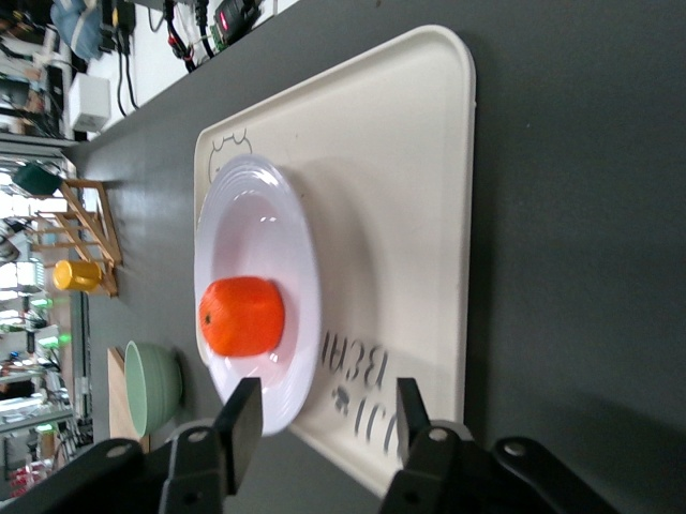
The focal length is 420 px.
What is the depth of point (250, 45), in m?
0.403
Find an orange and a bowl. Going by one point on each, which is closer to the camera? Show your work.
Orange: pixel (241, 315), depth ≈ 31.6 cm
Bowl: pixel (151, 366), depth ≈ 56.0 cm
Compare the depths: 31.6 < 56.0
Closer: orange
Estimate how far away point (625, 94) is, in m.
0.157
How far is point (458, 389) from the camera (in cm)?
21.3
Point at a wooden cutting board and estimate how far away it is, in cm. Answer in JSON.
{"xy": [120, 418], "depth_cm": 90.9}
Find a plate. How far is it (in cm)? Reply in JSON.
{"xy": [253, 229], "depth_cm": 38.1}
